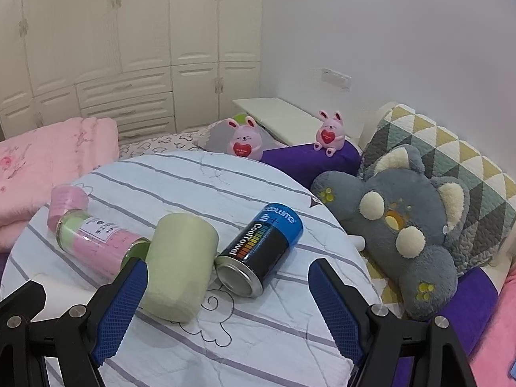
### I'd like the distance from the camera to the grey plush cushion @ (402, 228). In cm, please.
about 57.7 centimeters

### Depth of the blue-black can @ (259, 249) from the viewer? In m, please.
about 0.250 meters

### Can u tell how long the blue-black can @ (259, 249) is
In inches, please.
about 4.8 inches

